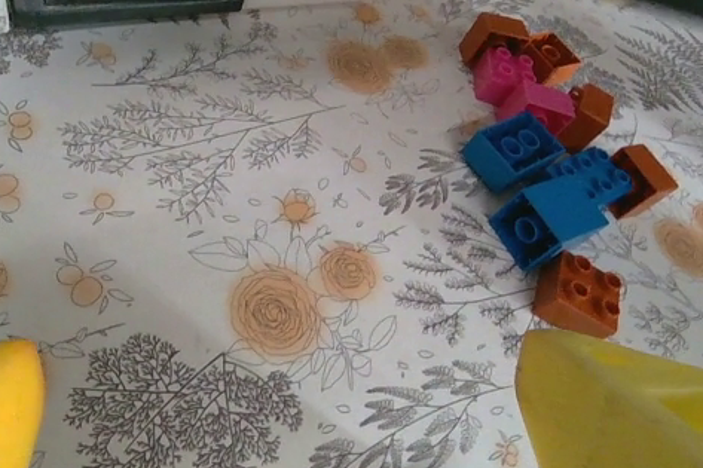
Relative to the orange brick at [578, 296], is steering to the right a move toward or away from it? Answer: toward
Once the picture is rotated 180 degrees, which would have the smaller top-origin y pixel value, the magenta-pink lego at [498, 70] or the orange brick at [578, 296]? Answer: the orange brick
